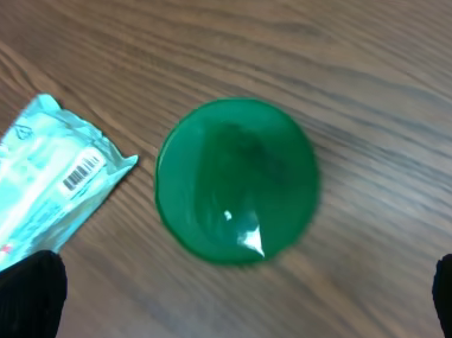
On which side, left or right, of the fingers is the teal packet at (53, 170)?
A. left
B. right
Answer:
A
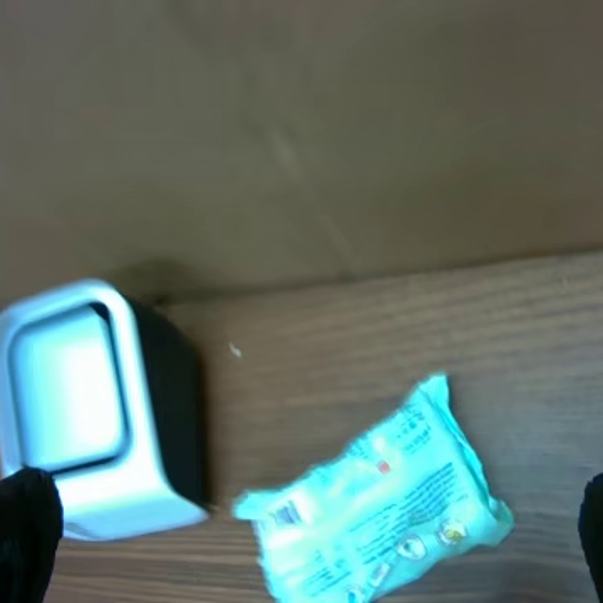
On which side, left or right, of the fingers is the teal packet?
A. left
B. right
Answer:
B
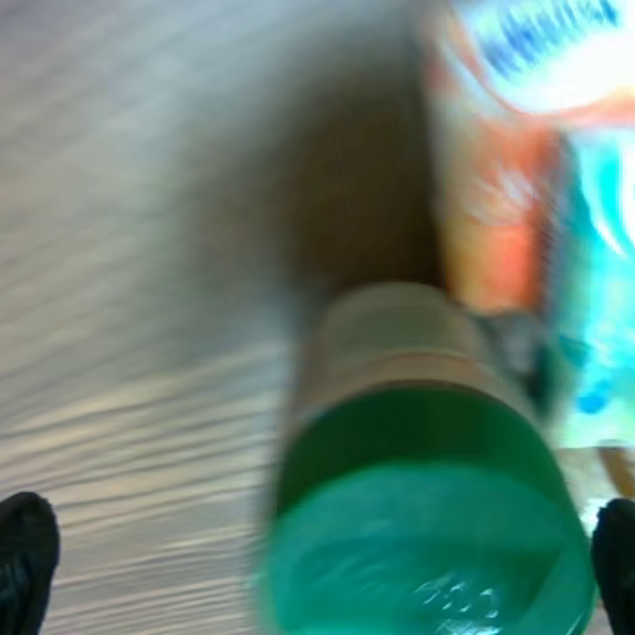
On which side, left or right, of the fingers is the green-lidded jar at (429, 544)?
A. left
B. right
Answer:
B
